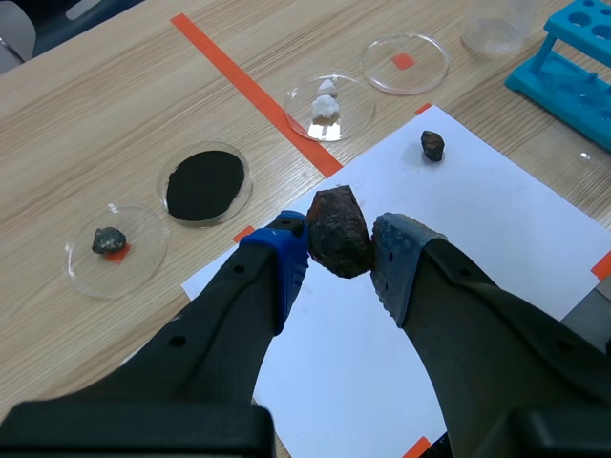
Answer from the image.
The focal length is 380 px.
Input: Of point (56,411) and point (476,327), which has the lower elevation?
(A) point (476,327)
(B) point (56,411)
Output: (A) point (476,327)
